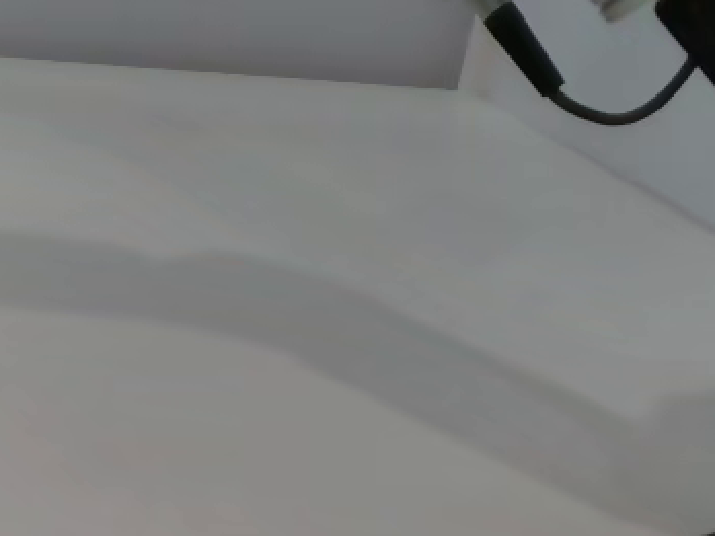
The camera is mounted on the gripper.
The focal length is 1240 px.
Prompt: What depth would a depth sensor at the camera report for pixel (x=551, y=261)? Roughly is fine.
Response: 640 mm

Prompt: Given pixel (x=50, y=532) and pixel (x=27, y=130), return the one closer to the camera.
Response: pixel (x=50, y=532)

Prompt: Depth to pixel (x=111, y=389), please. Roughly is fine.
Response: 417 mm

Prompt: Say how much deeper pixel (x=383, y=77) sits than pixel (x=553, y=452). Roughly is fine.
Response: 447 mm

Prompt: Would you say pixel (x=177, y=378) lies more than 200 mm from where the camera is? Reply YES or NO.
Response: YES

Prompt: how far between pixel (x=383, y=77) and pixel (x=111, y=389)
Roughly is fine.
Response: 527 mm

